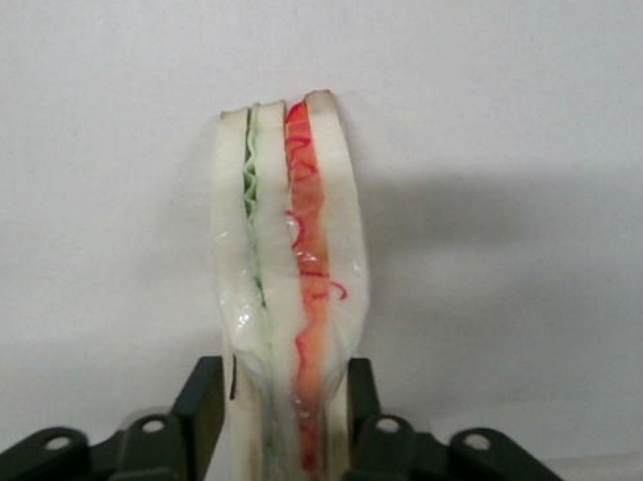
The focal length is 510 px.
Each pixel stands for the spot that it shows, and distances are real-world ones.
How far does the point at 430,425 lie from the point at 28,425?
7.45 inches

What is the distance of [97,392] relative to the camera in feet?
0.78

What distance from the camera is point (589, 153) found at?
210 mm

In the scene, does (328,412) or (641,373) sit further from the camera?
(641,373)

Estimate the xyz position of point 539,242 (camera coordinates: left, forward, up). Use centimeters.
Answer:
(-9.4, 22.0, -0.1)

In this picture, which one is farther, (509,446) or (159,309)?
(159,309)

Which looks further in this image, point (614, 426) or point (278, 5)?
point (614, 426)

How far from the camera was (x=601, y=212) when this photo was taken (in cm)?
21.6

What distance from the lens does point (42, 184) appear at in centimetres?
21.3

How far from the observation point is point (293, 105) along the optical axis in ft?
0.66

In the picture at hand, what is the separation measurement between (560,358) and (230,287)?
0.16m

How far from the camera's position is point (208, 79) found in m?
0.20

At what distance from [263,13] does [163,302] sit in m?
0.13

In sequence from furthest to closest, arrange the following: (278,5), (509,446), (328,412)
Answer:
(278,5)
(328,412)
(509,446)

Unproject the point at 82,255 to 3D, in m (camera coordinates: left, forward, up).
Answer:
(0.103, 0.221, -0.006)

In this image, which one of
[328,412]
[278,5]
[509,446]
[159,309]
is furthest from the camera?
[159,309]

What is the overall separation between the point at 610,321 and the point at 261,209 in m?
0.17

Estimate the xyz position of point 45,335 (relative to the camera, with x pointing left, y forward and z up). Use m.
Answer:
(0.124, 0.231, -0.043)

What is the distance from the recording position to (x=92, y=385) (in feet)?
0.78

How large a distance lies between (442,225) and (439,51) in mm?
71

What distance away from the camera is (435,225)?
0.714ft

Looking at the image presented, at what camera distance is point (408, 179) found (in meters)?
0.21

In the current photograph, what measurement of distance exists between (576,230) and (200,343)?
0.17m
